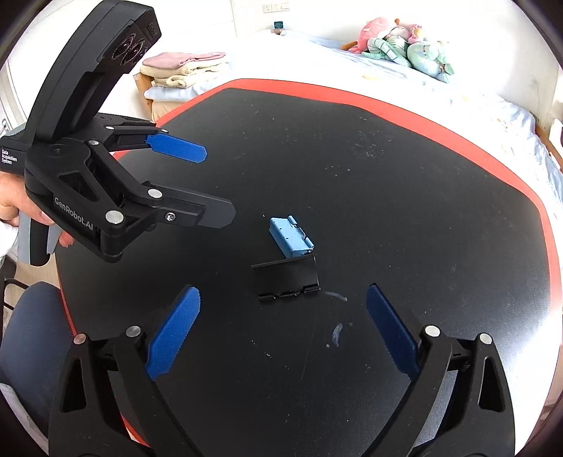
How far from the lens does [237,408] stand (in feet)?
0.314

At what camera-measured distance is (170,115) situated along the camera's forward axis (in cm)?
34.2

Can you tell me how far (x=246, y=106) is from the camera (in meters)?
0.310

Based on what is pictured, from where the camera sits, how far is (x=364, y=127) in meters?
0.249

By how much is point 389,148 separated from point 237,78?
2.116ft

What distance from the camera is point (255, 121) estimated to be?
274 mm

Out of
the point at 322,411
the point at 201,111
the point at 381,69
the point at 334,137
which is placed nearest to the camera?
the point at 322,411

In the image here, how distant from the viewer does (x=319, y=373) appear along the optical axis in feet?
0.350

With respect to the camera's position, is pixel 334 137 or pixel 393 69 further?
pixel 393 69

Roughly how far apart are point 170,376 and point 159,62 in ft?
3.268

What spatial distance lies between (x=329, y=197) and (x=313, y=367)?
0.135m

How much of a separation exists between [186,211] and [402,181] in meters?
0.194

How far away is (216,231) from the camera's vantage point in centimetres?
17.2

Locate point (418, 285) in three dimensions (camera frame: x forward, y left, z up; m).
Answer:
(0.130, -0.099, -0.042)

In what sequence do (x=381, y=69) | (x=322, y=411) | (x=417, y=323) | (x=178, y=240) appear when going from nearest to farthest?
(x=417, y=323) → (x=322, y=411) → (x=178, y=240) → (x=381, y=69)

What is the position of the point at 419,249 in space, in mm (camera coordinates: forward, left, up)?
(146, -109, -17)

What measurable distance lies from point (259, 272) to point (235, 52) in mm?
1019

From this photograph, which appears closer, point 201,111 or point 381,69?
point 201,111

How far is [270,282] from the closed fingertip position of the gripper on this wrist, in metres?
0.009

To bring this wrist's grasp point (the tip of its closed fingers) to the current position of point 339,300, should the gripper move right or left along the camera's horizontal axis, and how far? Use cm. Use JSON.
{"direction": "right", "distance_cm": 3.7}

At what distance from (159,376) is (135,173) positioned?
24.9 cm

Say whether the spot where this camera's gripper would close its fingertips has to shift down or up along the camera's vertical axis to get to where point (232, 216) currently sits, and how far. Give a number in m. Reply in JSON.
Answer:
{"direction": "up", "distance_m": 0.043}

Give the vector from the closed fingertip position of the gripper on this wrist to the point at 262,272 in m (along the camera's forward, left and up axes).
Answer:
(0.003, 0.013, 0.009)

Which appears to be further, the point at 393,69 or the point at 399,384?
the point at 393,69

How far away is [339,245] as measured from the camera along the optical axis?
156mm

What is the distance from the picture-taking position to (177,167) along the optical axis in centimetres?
23.2

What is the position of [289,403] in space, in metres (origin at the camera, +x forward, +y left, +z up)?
(0.097, -0.005, -0.104)
